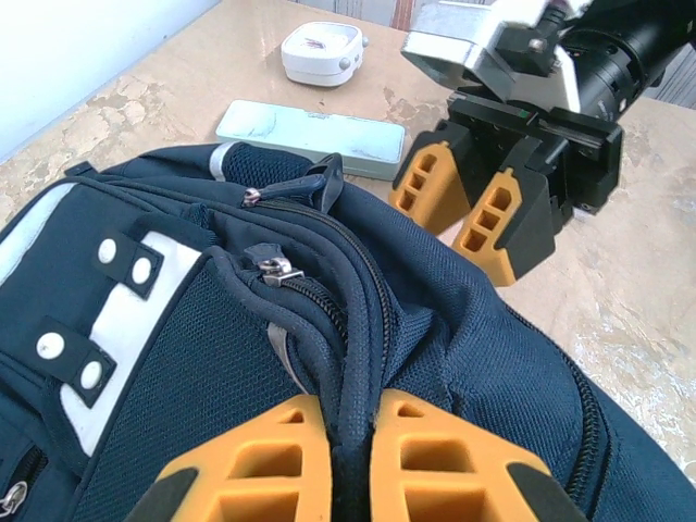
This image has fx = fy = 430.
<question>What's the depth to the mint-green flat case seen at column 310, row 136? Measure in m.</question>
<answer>It's 0.443 m away.</answer>
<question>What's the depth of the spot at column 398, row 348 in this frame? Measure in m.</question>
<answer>The depth is 0.102 m.</answer>
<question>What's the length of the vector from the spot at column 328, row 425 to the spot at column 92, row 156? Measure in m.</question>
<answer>Straight line: 0.473 m.</answer>
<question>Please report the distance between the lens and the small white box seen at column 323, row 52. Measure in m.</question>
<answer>The small white box seen at column 323, row 52 sits about 0.512 m away.</answer>
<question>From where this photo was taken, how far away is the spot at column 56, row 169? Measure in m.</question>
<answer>The depth is 0.433 m.</answer>
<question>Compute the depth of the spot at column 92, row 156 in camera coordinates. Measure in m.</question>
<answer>Estimated at 0.447 m.</answer>
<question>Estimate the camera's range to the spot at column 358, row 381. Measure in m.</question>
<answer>It's roughly 0.084 m from the lens.</answer>
